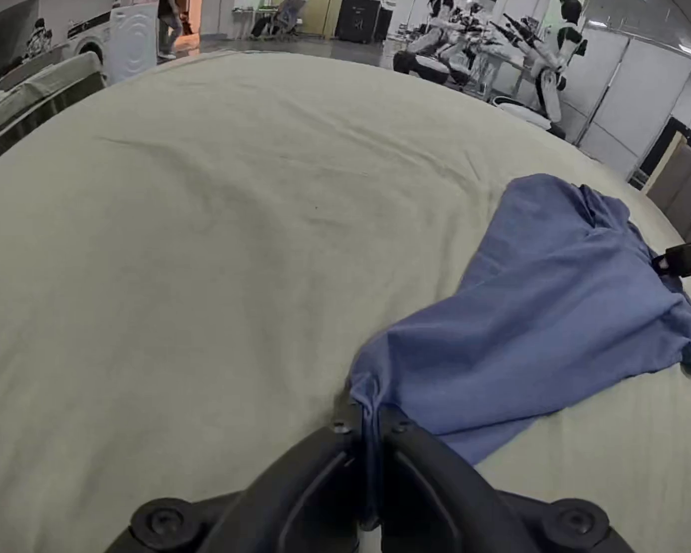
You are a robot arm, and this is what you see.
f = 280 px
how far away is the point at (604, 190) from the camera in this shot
461mm
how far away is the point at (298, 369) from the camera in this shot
126mm
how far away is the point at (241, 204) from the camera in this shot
188mm
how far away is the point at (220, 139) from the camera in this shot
253mm
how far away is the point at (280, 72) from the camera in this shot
513mm
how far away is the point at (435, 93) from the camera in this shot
608mm
